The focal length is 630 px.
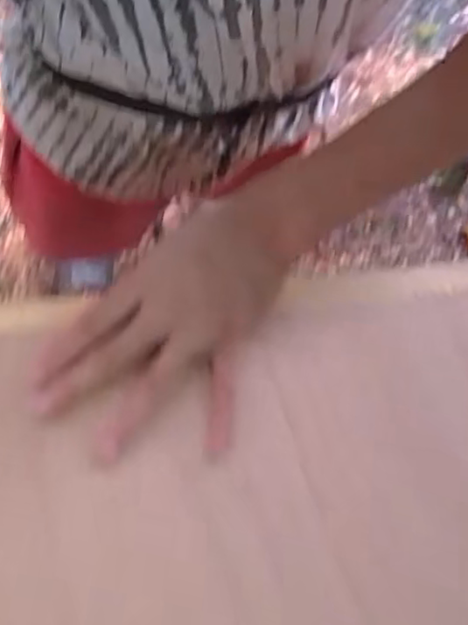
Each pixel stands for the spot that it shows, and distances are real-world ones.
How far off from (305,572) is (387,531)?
0.179ft

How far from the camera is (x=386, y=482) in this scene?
1.408 feet

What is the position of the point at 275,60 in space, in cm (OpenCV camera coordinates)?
(2.9, -18.3, 44.9)

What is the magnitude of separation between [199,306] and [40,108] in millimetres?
233

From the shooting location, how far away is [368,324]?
0.459 m

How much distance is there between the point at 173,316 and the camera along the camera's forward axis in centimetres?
39.3

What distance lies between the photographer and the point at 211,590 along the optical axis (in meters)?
0.402

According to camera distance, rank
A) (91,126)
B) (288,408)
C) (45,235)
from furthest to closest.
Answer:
(45,235), (91,126), (288,408)

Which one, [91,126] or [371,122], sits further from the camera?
[91,126]

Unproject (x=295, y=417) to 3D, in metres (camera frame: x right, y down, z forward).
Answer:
(0.033, 0.061, 0.426)

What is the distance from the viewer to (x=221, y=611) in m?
0.402

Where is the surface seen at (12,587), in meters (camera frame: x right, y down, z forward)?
(-0.127, 0.152, 0.365)

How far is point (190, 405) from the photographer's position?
0.408 meters

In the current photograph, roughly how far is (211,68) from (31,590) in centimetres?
34.8

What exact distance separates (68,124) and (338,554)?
1.158 feet

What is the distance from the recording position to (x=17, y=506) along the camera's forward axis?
0.372m

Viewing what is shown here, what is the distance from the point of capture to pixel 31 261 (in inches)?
54.72

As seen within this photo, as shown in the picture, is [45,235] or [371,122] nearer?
[371,122]

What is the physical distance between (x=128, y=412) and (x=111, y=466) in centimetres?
3.2

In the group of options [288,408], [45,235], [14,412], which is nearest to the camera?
[14,412]

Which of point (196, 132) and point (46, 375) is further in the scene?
point (196, 132)

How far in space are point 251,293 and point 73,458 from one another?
0.475 ft

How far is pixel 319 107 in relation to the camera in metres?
0.625
